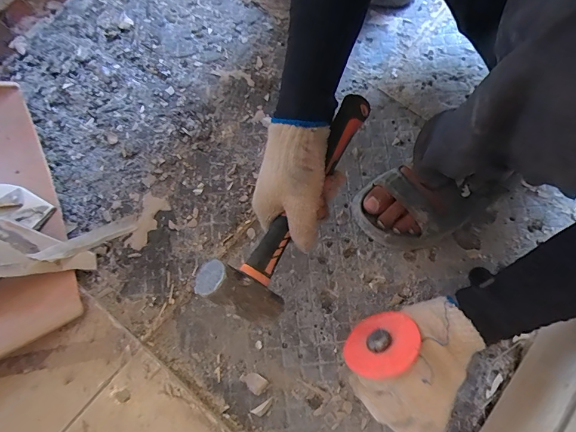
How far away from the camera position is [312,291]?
46.9 centimetres

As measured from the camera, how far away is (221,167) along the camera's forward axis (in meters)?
0.513

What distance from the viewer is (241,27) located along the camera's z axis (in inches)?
23.03

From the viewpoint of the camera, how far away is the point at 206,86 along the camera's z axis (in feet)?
1.804

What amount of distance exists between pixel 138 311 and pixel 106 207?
0.154 m

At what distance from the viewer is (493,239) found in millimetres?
489

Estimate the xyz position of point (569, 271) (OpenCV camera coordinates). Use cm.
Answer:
(26.2, 5.2, 32.6)

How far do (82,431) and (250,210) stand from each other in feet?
1.094

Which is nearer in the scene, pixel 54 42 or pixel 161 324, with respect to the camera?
pixel 161 324

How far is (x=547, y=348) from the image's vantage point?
41.0 centimetres

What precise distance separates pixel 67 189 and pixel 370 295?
45.2 cm

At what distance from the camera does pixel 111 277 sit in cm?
47.0

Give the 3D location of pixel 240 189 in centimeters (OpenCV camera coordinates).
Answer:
(-6.9, -3.8, 50.5)

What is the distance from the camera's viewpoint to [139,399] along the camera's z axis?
0.423 m

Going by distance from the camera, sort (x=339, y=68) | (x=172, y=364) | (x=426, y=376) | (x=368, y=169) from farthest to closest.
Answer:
(x=368, y=169)
(x=172, y=364)
(x=339, y=68)
(x=426, y=376)

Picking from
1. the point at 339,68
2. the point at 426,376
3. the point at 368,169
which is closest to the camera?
the point at 426,376

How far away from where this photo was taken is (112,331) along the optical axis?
44.3 centimetres

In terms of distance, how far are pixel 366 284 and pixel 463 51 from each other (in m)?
0.419

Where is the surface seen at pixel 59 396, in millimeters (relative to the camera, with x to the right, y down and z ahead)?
(-276, 219, 425)

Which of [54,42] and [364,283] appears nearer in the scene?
[364,283]

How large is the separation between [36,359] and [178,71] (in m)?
0.448

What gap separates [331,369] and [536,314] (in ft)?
0.772
